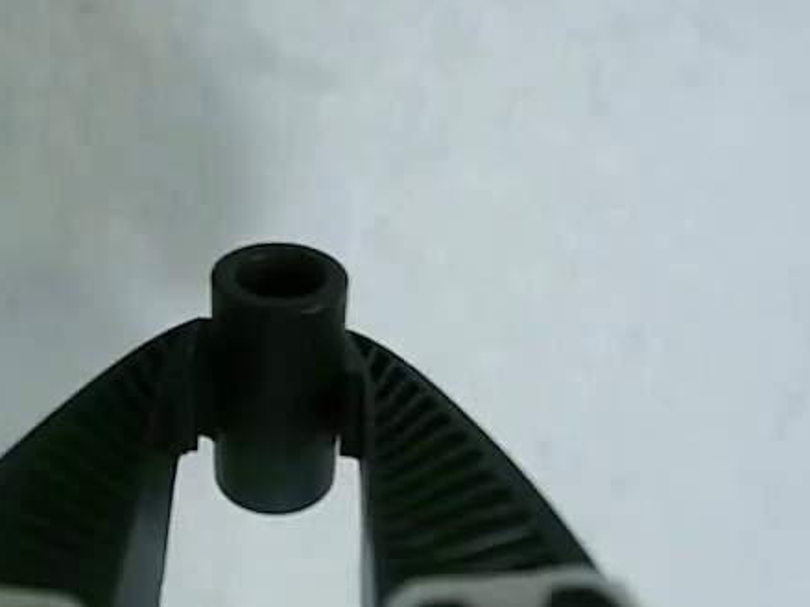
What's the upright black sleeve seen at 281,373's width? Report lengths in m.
0.021 m
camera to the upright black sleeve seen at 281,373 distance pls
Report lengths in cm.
11.5 cm
